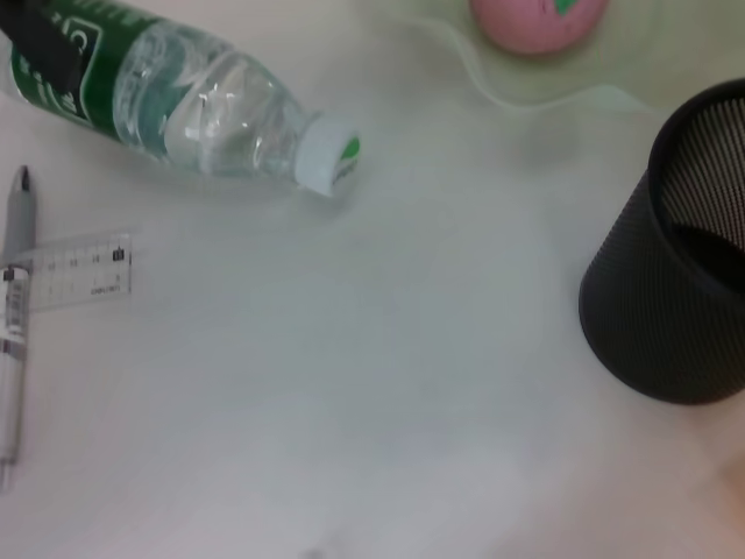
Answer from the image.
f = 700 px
Measure the width of the ruler at (78, 270) from the image. Measure in cm. Answer: 4.4 cm.
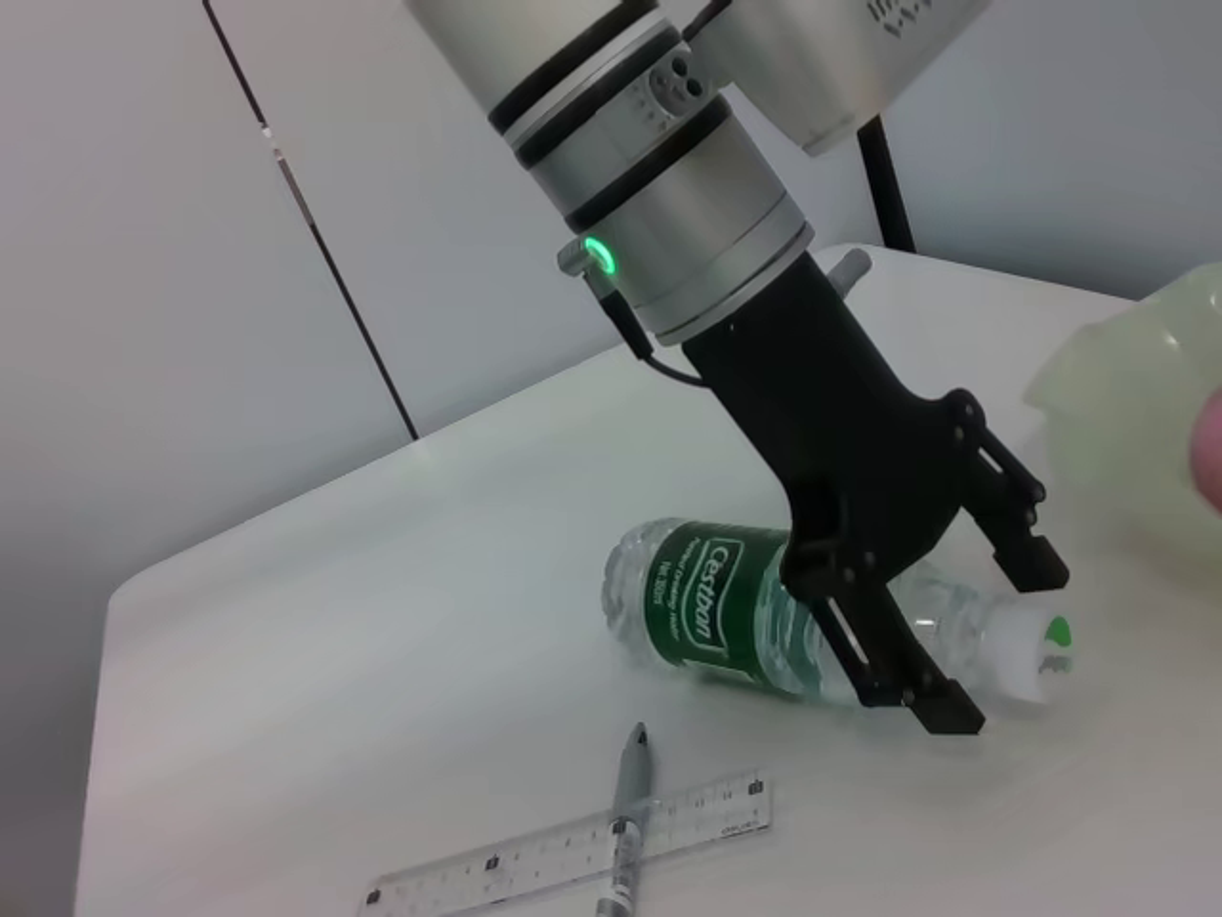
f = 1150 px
Measure the width of the bottle cap at (1028, 639) from the image. Measure in cm. Answer: 2.7 cm.
